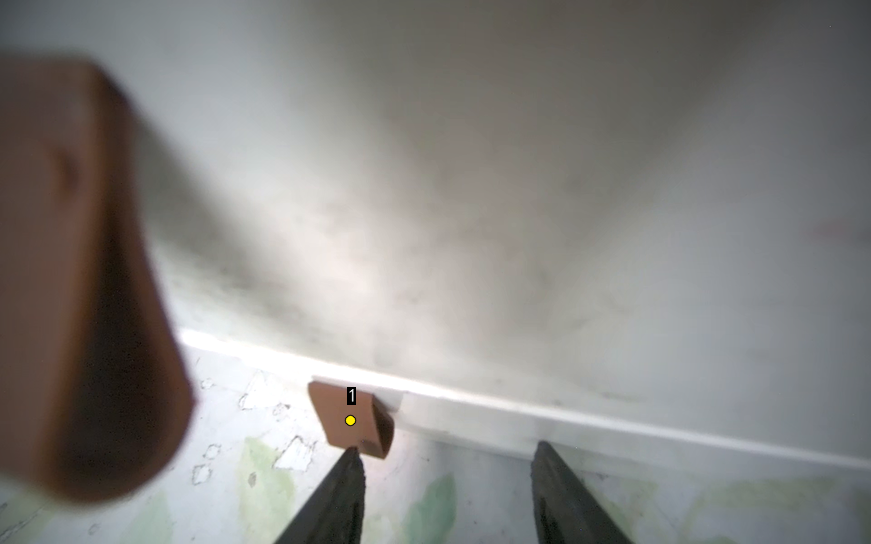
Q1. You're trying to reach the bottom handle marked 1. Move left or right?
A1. left

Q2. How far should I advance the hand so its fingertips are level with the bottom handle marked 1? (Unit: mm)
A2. 12 mm

